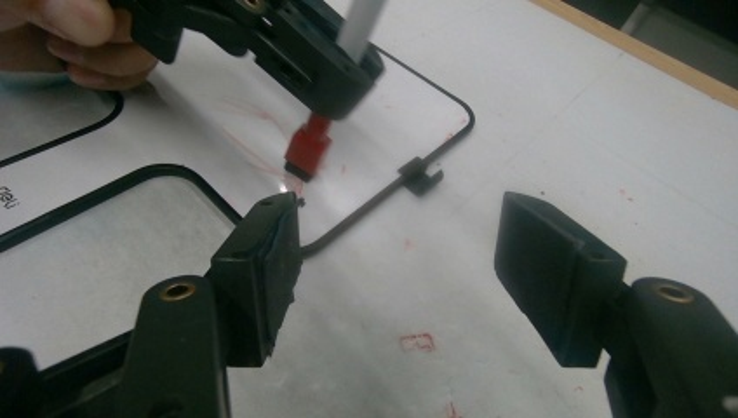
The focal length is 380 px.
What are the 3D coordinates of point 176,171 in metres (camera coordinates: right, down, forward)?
(-0.090, -0.017, 0.177)

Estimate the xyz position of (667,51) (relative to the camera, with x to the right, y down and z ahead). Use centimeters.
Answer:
(104.2, -54.8, 130.8)

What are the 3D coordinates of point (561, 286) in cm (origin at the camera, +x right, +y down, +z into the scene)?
(4.0, 1.6, 7.8)

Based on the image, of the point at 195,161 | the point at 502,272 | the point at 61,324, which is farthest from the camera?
the point at 195,161

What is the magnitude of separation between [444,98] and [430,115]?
2.3cm

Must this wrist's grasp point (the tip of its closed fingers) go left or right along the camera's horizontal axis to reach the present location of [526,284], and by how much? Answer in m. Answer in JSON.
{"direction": "right", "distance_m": 0.029}

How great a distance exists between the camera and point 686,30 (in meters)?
1.25

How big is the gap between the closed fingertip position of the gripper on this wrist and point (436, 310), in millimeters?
64

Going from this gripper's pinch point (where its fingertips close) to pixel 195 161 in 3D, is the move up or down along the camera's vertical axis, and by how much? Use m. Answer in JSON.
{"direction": "up", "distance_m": 0.030}

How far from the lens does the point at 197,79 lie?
0.715 feet

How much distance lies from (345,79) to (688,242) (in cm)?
21.4

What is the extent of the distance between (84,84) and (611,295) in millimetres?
225

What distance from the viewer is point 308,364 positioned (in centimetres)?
13.9

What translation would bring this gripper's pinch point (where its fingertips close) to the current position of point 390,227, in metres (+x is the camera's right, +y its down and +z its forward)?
(0.002, 0.002, 0.070)

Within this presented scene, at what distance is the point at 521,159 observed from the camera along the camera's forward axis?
0.752 feet

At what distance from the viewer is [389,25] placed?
0.977 feet

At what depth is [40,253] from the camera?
0.15 m

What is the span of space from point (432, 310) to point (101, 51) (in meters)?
0.18

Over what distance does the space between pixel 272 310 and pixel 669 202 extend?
25.5 centimetres

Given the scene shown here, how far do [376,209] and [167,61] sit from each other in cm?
11.0

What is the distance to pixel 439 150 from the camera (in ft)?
0.70

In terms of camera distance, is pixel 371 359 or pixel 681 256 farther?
pixel 681 256

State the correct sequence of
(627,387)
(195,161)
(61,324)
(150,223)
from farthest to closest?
1. (195,161)
2. (150,223)
3. (61,324)
4. (627,387)

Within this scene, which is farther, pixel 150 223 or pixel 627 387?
pixel 150 223

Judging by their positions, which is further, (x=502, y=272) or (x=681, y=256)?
(x=681, y=256)

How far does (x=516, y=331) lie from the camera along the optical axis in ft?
0.53

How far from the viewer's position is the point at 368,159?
20.3 cm
